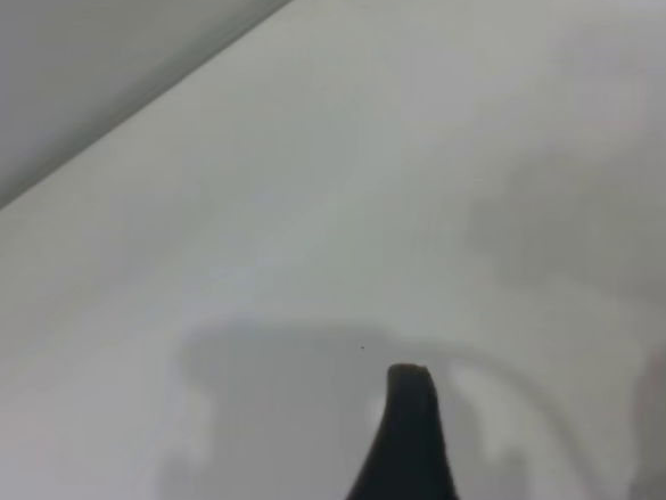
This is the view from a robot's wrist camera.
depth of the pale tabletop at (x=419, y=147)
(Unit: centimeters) About 35.8 cm
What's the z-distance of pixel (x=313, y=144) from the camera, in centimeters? About 35.9 cm
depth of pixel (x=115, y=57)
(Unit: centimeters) About 37.3 cm
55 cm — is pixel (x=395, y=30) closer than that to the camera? Yes
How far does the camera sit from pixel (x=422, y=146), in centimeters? About 35.8 cm
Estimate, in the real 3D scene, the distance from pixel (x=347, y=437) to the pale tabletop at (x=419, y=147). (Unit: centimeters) About 14.9 cm
